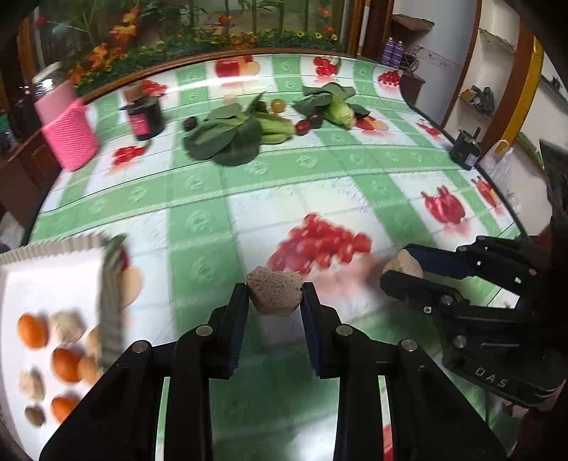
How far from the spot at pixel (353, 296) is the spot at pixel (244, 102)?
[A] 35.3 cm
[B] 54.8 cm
A
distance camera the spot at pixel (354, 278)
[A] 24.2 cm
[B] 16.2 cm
B
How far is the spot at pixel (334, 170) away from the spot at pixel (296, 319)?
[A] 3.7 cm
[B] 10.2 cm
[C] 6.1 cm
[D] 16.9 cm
D
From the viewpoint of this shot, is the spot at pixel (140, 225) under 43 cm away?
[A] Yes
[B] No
A
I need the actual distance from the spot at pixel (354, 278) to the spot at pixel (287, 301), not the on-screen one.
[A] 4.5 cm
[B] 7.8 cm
B
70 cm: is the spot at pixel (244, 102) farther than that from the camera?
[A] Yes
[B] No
B
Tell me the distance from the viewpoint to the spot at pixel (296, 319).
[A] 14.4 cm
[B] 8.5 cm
A
